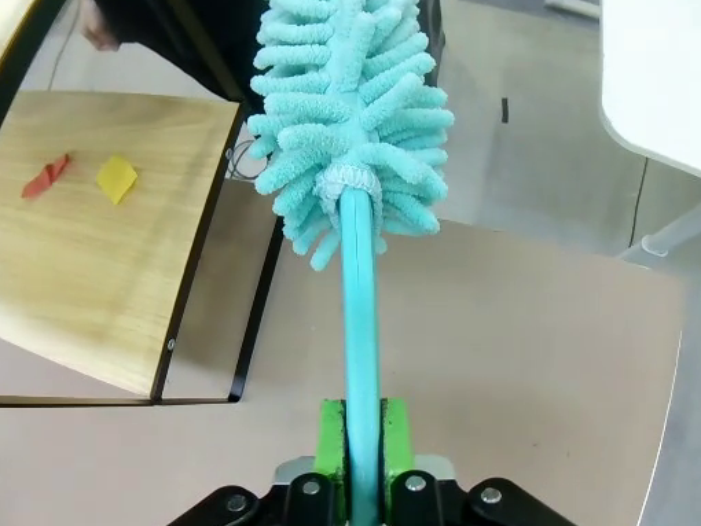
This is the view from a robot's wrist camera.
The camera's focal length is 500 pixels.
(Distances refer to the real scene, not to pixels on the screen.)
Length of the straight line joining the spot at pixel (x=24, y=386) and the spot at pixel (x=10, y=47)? 0.50 meters or so.
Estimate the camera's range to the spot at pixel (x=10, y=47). Looks like 0.15 meters.
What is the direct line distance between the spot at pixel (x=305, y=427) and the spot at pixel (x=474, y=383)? roughly 0.15 meters
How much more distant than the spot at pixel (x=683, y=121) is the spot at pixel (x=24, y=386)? It's 0.07 meters farther away.
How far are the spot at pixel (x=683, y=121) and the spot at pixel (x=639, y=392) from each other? 0.28 meters
